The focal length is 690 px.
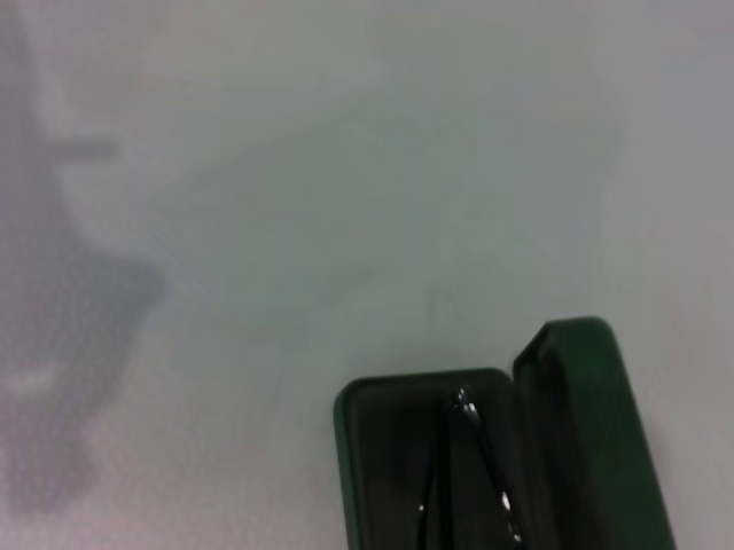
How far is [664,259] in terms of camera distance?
34.4cm

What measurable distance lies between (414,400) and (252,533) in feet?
0.249

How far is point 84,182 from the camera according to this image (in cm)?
26.7

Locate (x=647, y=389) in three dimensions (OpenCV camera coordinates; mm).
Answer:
(121, 50, 312)

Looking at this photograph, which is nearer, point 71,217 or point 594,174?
point 71,217

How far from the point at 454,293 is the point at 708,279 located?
0.139 meters

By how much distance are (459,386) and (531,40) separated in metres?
0.198

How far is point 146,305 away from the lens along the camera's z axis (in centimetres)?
25.8

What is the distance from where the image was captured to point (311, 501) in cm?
25.1

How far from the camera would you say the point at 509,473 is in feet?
0.882

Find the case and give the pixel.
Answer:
(587, 425)

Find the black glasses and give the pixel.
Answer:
[445, 481]

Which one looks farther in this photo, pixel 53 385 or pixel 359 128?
pixel 359 128

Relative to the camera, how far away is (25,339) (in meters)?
0.242

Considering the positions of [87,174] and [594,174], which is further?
[594,174]

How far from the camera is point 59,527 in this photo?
22.5 cm

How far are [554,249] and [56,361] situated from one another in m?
0.214

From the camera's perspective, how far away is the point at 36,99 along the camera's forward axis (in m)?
0.274

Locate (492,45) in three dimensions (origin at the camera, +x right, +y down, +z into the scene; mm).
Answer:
(60, -119, 358)
